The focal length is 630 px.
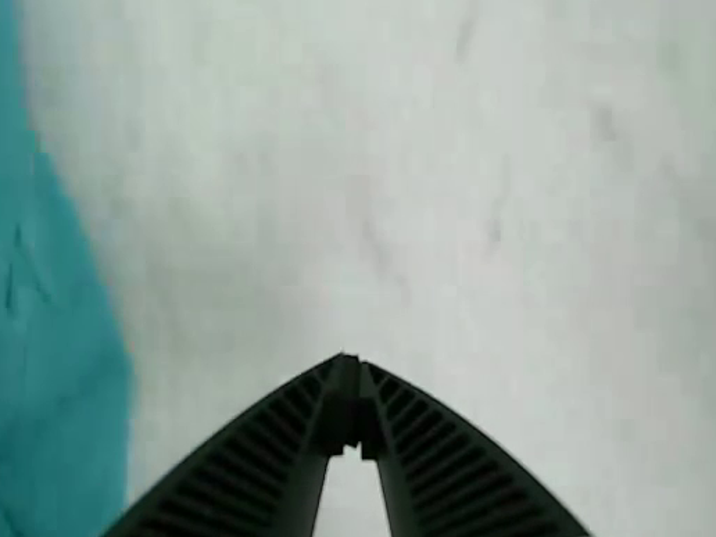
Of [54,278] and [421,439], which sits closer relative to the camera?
[421,439]

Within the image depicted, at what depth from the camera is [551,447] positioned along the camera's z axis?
0.151 metres

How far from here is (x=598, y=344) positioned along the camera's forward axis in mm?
148

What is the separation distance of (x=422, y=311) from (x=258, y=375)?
0.045 m

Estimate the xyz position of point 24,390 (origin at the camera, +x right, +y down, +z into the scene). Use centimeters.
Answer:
(-7.3, 2.7, 14.1)

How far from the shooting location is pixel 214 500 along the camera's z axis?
0.293 feet

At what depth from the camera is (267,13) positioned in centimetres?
15.2

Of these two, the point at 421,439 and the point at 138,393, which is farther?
the point at 138,393

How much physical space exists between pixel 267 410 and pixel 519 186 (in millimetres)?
79

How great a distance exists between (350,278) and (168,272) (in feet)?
0.153

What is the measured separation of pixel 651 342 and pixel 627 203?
33 millimetres

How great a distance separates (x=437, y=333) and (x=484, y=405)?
21 mm

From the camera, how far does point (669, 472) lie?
14.8 centimetres

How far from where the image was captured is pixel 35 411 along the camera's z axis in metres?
0.144

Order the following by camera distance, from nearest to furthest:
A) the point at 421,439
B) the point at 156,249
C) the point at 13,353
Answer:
the point at 421,439 < the point at 13,353 < the point at 156,249

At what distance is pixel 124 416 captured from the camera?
164 millimetres

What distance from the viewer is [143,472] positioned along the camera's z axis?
0.167m

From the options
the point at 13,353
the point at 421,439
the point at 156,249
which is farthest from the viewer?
the point at 156,249

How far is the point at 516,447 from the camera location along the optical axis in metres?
0.153

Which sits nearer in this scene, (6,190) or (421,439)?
(421,439)

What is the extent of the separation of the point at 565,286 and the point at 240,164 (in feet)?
0.276

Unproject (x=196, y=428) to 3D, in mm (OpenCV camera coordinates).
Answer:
(-42, 41, 164)

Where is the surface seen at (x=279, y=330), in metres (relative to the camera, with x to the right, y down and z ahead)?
(-0.020, 0.016, 0.159)
